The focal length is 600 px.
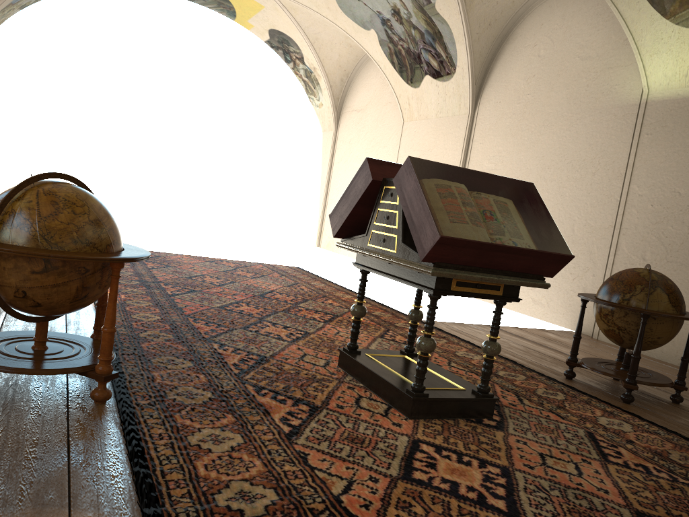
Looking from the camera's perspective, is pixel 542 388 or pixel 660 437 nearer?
pixel 660 437

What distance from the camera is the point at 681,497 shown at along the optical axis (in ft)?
12.6

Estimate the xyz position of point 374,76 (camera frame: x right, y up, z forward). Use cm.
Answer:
(95, 615, 1891)

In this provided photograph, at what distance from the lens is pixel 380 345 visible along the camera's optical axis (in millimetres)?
6887

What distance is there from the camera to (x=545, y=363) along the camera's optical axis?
746cm

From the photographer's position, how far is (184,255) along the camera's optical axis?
1244 centimetres

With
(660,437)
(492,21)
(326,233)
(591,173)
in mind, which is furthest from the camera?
(326,233)

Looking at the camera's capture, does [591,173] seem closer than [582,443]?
No

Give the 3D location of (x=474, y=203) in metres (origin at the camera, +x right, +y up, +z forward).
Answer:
(0.97, 0.50, 4.44)

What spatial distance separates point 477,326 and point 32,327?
641cm

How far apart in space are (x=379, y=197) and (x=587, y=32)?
843 cm

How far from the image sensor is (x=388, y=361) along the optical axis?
17.9ft

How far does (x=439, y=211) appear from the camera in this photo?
13.7 ft

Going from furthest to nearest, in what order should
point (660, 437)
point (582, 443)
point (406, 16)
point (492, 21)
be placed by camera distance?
1. point (406, 16)
2. point (492, 21)
3. point (660, 437)
4. point (582, 443)

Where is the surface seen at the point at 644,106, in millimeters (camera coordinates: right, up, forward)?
(4932, 2687, 9793)

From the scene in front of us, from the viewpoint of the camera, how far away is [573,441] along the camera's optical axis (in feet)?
15.0

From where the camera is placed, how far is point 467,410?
186 inches

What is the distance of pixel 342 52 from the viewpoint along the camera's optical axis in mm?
19282

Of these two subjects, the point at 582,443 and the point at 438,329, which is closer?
the point at 582,443

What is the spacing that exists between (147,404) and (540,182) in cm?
986

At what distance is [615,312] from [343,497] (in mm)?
4380

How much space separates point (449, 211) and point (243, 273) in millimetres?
7370

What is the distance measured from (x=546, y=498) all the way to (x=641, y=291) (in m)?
3.50
